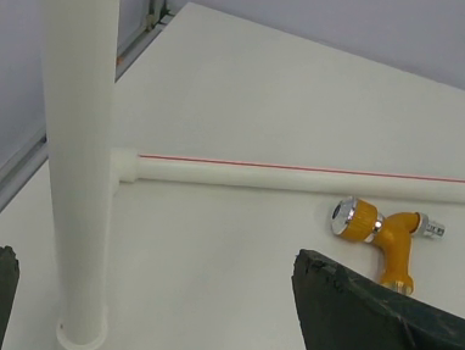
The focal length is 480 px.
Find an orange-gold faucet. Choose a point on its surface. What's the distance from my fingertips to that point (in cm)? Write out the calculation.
Where the fingertips would meet: at (153, 261), depth ≈ 14.9 cm
Orange-gold faucet: at (356, 221), depth ≈ 42.4 cm
Ahead = object depth - fingertip depth = 42.4 - 14.9 = 27.5 cm
Right of the fingertips ≈ 17.4 cm
Down from the fingertips ≈ -0.2 cm
Total distance = √(ahead² + right² + down²) = √(27.5² + 17.4² + (-0.2)²) = 32.5 cm
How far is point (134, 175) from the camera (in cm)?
46.0
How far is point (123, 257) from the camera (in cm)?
40.7
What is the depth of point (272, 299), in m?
0.395
